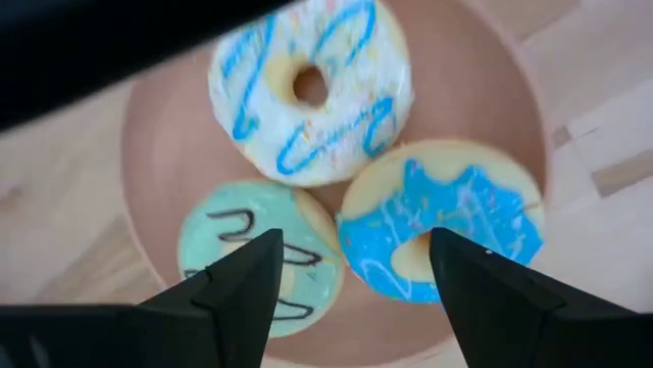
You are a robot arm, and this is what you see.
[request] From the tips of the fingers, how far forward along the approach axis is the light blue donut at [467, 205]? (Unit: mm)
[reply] 12 mm
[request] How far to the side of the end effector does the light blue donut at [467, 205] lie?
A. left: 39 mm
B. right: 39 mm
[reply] B.
